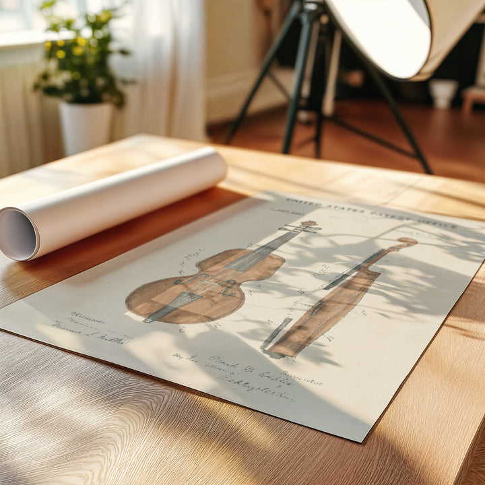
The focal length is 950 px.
Q: 3.9 m — is pixel (186, 302) closer than that to the camera?
A: Yep
Q: the depth at pixel (357, 180), in metres?
A: Somewhere near 3.3 m.
Q: Tell me the distance from the viewpoint to the black tripod leg @ (299, 74). [metres]
A: I'd say 4.0 m.
